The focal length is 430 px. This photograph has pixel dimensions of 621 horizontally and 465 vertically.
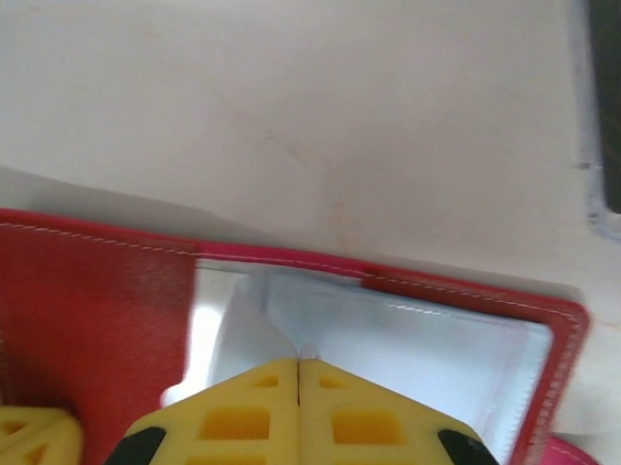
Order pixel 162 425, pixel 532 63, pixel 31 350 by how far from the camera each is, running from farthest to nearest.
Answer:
pixel 31 350
pixel 532 63
pixel 162 425

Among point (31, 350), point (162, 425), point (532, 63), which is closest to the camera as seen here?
point (162, 425)

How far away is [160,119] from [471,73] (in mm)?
75

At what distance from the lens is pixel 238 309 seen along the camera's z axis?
0.116 m

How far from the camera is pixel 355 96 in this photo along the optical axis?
0.102 meters

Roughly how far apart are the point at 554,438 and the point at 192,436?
112mm

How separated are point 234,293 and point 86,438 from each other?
0.230 feet

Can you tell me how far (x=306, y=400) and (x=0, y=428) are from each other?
0.098 metres

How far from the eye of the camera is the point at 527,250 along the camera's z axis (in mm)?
112

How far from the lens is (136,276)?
11.3 cm

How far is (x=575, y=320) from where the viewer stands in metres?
0.115

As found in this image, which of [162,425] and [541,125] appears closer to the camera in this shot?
[162,425]

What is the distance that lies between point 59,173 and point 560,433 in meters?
0.158

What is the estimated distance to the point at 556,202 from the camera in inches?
4.23

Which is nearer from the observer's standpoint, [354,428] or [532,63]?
[354,428]

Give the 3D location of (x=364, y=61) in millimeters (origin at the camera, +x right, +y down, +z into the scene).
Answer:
(12, -40, 100)

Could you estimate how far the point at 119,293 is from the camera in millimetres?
114

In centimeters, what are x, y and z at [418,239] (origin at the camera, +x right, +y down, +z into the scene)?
(2.8, 0.2, 11.2)

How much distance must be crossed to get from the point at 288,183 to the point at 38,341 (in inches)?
3.32

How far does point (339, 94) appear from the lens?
10.2cm

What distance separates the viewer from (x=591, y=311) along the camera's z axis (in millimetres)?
116

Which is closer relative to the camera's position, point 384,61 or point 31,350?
point 384,61

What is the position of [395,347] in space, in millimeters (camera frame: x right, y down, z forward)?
(23, 31, 118)
